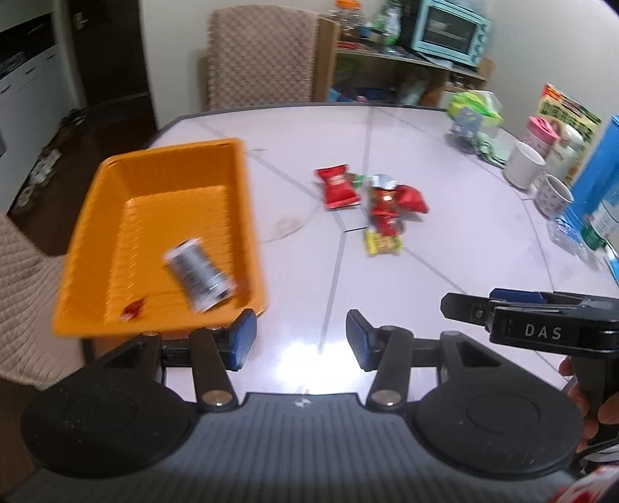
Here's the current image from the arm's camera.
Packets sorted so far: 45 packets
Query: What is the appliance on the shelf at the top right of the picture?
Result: A small countertop oven
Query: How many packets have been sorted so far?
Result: So far, 45 packets have been sorted.
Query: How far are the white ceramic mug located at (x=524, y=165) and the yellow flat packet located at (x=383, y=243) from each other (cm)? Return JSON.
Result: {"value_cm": 43.1}
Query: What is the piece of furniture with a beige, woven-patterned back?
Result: A chair
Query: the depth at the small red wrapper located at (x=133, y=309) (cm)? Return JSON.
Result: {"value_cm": 25.7}
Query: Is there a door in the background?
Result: Yes, there is a dark door at the back.
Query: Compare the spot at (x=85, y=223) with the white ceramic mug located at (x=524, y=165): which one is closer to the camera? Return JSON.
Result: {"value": "spot at (x=85, y=223)"}
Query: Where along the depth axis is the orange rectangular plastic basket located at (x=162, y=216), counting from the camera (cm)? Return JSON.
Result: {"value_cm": 37.3}
